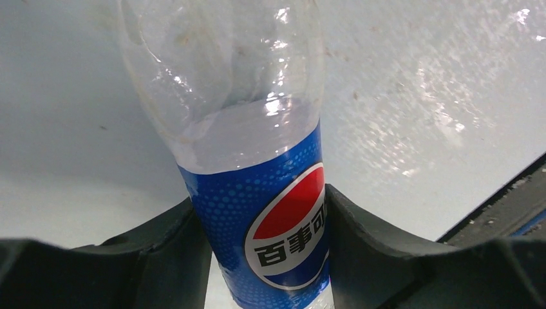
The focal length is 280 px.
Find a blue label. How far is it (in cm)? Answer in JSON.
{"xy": [258, 203], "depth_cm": 9.3}
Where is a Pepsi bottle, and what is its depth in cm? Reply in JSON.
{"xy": [224, 58], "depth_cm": 11.7}
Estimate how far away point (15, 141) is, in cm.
11.9
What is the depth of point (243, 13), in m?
0.112
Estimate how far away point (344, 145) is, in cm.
15.8
